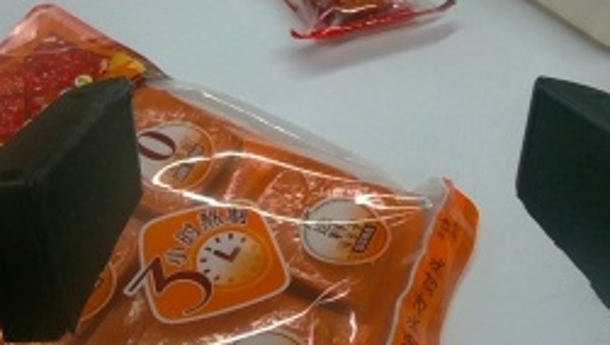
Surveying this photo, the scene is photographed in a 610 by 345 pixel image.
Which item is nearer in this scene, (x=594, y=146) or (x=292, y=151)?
(x=594, y=146)

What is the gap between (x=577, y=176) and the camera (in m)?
0.089

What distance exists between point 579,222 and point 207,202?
0.151 m

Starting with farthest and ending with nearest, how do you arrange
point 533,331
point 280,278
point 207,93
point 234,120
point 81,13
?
point 81,13
point 207,93
point 234,120
point 533,331
point 280,278

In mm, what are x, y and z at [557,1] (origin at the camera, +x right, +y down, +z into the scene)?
(170, -115, 347)

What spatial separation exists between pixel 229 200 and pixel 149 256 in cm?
3.9

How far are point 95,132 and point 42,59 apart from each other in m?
0.216

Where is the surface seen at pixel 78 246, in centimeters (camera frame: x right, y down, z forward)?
(-3.4, 1.1, 7.9)

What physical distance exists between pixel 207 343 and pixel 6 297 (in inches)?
4.23

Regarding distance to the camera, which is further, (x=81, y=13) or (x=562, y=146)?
(x=81, y=13)

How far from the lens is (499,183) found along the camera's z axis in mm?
268

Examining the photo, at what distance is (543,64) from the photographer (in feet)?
1.082

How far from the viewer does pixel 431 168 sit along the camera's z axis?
0.267 m

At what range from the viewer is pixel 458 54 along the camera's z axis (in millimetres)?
325

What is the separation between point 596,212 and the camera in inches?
3.38

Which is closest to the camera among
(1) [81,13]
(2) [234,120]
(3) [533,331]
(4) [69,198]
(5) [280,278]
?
(4) [69,198]

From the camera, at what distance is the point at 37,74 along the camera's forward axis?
26.1cm

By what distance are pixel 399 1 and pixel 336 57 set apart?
6.1cm

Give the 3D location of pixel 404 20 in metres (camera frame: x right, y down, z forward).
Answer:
(0.063, -0.096, 0.328)

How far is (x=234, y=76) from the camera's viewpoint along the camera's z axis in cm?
28.7

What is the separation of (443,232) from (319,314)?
71mm

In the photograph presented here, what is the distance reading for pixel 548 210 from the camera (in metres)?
0.097

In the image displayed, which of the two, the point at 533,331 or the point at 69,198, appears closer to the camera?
the point at 69,198
